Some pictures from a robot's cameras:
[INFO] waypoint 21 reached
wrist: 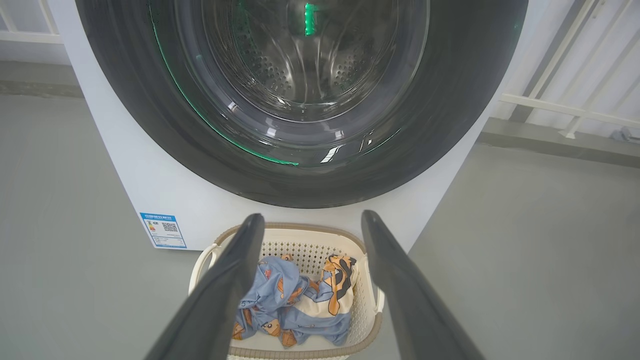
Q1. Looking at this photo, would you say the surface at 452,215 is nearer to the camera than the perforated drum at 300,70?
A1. No

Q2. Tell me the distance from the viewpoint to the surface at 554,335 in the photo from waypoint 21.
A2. About 502 millimeters

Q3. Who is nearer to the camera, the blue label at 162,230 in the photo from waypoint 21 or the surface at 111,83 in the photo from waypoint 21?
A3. The surface at 111,83 in the photo from waypoint 21

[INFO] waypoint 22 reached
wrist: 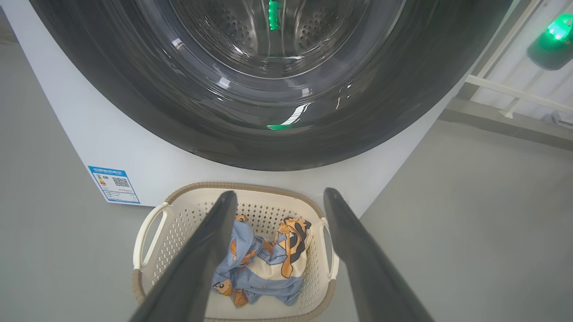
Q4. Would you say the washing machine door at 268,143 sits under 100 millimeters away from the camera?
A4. No

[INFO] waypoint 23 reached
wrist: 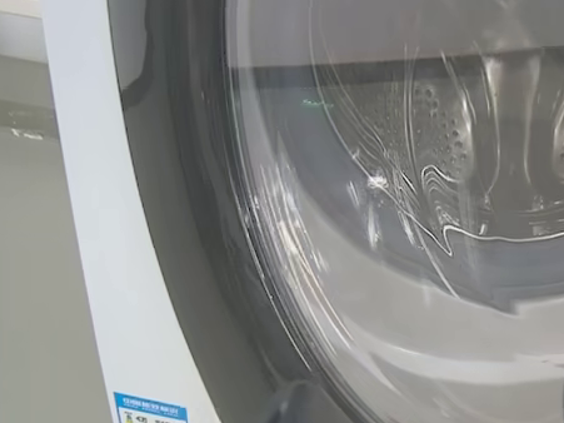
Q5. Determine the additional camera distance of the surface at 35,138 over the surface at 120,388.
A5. About 804 millimeters

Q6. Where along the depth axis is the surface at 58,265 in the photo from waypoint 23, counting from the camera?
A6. About 988 millimeters

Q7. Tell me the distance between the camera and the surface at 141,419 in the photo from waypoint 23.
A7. About 588 millimeters

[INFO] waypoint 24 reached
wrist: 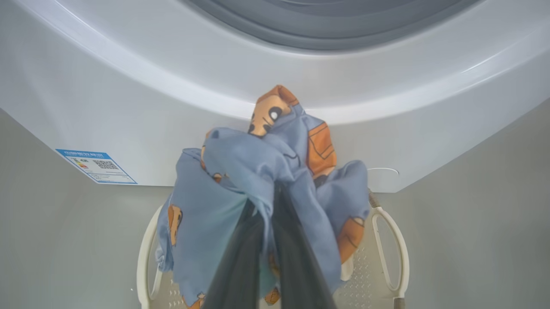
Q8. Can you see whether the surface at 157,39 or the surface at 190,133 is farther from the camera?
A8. The surface at 190,133

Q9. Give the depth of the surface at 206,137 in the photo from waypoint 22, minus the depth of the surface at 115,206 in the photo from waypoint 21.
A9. -315 millimeters

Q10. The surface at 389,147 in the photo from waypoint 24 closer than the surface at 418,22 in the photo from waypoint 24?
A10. No

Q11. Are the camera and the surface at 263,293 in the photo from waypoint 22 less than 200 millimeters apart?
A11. No

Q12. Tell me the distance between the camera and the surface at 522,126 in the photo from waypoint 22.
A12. About 1098 millimeters

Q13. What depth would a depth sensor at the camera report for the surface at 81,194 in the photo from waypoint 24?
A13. About 367 millimeters

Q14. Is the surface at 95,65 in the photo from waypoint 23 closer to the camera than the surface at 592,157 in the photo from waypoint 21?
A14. Yes

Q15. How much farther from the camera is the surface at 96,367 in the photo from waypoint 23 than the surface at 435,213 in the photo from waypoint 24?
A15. 348 millimeters

